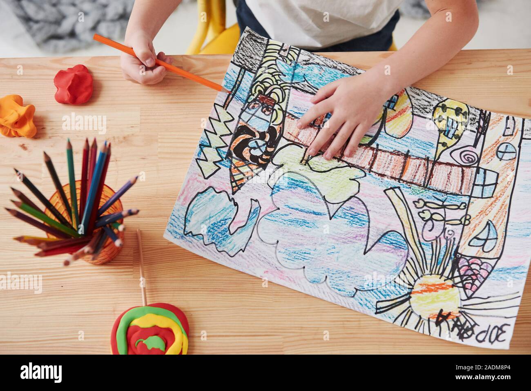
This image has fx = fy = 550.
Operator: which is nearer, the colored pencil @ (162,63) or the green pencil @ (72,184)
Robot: green pencil
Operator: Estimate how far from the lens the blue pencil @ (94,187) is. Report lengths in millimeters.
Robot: 558
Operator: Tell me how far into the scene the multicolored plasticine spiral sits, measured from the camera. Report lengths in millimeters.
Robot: 634
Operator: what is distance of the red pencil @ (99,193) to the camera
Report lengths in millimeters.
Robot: 566
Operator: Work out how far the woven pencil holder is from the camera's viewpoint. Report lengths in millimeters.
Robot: 629
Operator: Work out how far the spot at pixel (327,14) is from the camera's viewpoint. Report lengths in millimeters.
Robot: 829
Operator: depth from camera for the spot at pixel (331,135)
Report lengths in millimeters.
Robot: 709
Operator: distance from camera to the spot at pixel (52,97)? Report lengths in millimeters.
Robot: 723
